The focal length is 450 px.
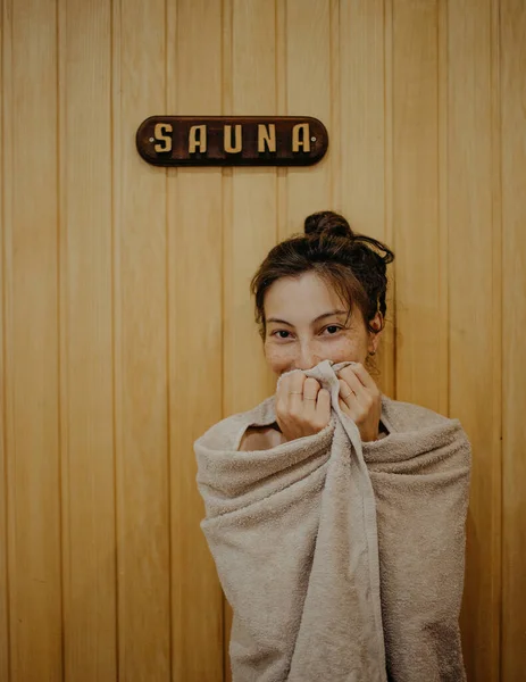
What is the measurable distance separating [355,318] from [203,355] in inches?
13.1

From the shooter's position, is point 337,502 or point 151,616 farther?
point 151,616

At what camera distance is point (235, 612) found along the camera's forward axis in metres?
0.71

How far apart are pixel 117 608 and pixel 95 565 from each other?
3.9 inches

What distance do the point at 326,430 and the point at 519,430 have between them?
0.52 meters

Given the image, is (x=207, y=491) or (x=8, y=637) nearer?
(x=207, y=491)

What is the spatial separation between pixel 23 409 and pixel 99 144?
574 millimetres

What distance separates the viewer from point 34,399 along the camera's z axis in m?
0.94

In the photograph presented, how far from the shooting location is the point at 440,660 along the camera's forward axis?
70 cm

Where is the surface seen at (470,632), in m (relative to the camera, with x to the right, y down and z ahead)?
(0.43, 0.60, 0.92)

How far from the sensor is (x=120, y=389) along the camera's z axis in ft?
3.07

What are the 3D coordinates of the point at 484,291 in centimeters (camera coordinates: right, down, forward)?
(46, -10, 93)

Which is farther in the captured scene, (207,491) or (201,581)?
(201,581)

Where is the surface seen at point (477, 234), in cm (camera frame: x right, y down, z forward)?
(45, -22, 93)

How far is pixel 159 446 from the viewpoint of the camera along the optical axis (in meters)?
0.93

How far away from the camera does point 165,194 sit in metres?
0.93

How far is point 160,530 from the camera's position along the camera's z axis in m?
0.92

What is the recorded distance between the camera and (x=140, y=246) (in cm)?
93

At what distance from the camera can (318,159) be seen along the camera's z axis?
0.92 meters

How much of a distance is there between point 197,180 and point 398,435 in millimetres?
638

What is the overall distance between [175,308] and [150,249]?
0.13 meters
